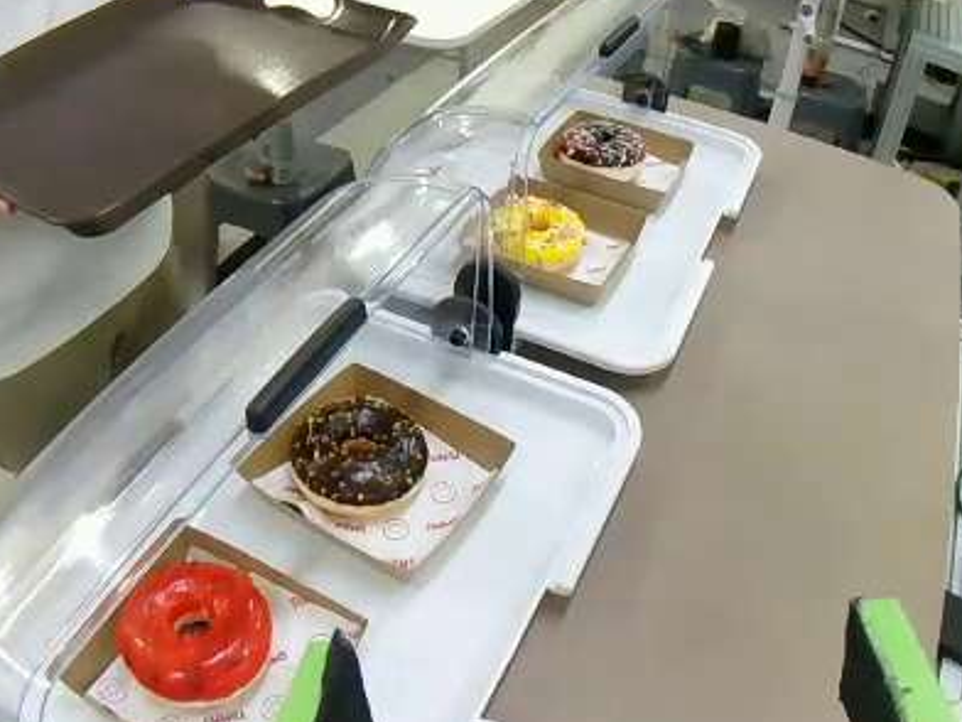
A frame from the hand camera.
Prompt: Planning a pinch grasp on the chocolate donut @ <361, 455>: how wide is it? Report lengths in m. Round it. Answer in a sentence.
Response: The span of the chocolate donut @ <361, 455> from edge to edge is 0.09 m.

